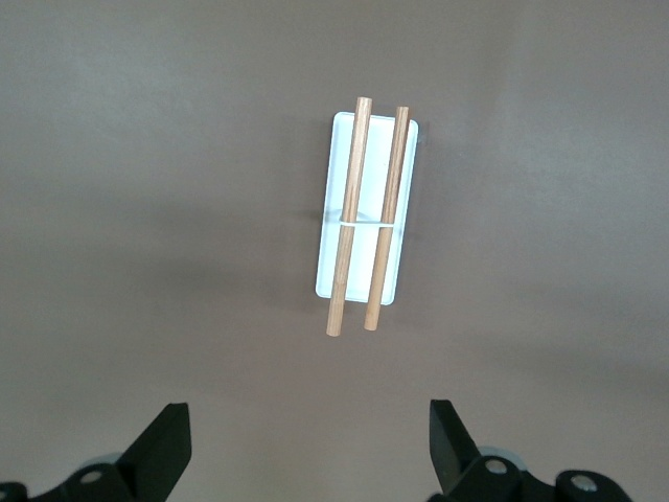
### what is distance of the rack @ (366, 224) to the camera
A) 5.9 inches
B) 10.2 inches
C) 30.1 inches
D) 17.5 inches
D

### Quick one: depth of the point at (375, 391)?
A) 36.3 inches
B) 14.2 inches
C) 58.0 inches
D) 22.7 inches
D

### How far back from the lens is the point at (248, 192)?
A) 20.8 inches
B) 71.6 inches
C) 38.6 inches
A

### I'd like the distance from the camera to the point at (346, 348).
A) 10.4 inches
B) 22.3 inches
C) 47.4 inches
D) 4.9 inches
B

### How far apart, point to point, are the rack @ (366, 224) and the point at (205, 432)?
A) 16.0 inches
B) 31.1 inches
A

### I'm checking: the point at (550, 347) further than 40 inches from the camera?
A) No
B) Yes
A

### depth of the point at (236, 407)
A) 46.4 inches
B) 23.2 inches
B

